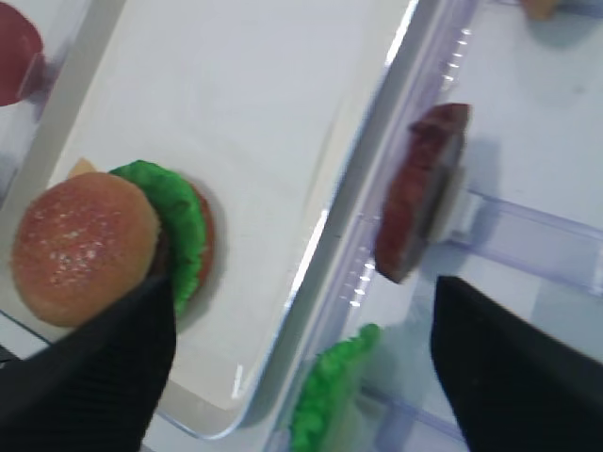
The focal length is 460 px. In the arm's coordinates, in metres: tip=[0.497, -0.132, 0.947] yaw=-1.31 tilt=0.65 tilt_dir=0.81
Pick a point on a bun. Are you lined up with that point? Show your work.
Bun: pixel (87, 235)
Where the gripper would land if lowered straight down: (403, 296)
Offset right in the picture ≈ -0.164 m
Offset up in the picture ≈ 0.033 m
Picture right, in the arm's axes = (cos(yaw), sin(yaw)) = (cos(-1.31), sin(-1.31)) = (0.258, -0.966)
Picture up, in the arm's axes = (-sin(yaw), cos(yaw)) = (0.966, 0.258)
Move = offset right * picture right + offset up * picture up = -0.164 * (0.258, -0.966) + 0.033 * (0.966, 0.258) = (-0.010, 0.167) m
Target = tip + move = (0.497, -0.132) + (-0.010, 0.167) = (0.487, 0.035) m
Distance to move = sqrt((-0.010)^2 + 0.167^2) = 0.167 m
Lined up (within 0.02 m)? 0.167 >= 0.02, so no
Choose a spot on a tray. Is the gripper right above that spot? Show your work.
Tray: pixel (168, 101)
Where the gripper would land if lowered straight down: (403, 296)
Offset right in the picture ≈ -0.172 m
Offset up in the picture ≈ 0.145 m
Picture right, in the arm's axes = (cos(yaw), sin(yaw)) = (cos(-1.31), sin(-1.31)) = (0.258, -0.966)
Picture up, in the arm's axes = (-sin(yaw), cos(yaw)) = (0.966, 0.258)
Move = offset right * picture right + offset up * picture up = -0.172 * (0.258, -0.966) + 0.145 * (0.966, 0.258) = (0.096, 0.204) m
Target = tip + move = (0.497, -0.132) + (0.096, 0.204) = (0.593, 0.072) m
Distance to move = sqrt(0.096^2 + 0.204^2) = 0.225 m
Lined up (within 0.02 m)? 0.225 >= 0.02, so no
